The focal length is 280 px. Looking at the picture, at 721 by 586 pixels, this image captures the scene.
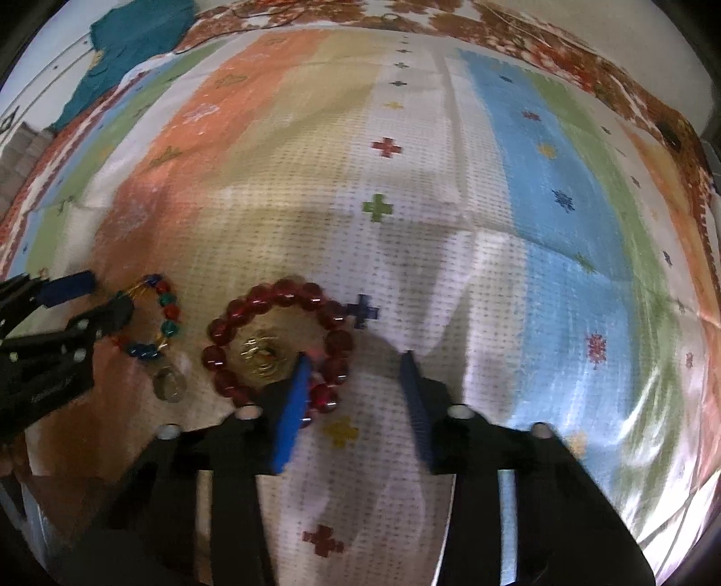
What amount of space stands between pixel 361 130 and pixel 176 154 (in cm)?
15.8

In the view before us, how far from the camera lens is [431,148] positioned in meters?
0.168

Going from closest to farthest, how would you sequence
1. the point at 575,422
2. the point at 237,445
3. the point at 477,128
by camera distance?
1. the point at 237,445
2. the point at 575,422
3. the point at 477,128

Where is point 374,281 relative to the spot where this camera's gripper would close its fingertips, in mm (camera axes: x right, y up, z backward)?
(6, 43, -3)

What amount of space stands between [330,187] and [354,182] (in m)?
0.015

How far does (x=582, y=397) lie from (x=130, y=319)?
274 mm

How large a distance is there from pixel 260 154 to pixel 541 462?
0.218m

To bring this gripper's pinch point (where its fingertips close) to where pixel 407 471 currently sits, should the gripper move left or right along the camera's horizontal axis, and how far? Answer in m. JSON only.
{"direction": "right", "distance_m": 0.019}

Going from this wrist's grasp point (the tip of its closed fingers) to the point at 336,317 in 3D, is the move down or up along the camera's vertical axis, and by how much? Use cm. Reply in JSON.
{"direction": "up", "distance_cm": 2.6}

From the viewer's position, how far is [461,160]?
6.48 inches

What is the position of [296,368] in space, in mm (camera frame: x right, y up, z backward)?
(-24, -28, -101)

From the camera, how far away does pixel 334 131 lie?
0.174 m

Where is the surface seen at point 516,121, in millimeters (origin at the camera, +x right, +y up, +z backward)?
(151, 166, -196)

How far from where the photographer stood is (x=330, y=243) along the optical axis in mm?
140

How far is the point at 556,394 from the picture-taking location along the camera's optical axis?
112 mm

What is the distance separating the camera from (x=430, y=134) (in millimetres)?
175

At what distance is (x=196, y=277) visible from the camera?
137 mm

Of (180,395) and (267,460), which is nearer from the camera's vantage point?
(267,460)

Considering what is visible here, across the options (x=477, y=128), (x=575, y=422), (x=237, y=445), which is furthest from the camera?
(x=477, y=128)

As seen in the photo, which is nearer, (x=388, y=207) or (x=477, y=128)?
(x=388, y=207)

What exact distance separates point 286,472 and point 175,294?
11.3cm

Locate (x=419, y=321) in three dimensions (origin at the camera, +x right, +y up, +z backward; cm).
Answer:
(2.8, -1.2, -12.6)

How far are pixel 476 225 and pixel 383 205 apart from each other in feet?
0.174

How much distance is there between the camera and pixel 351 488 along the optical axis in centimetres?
9.9

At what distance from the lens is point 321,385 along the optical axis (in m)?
0.114

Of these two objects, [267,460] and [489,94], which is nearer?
[267,460]

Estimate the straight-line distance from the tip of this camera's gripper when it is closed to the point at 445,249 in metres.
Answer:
0.074
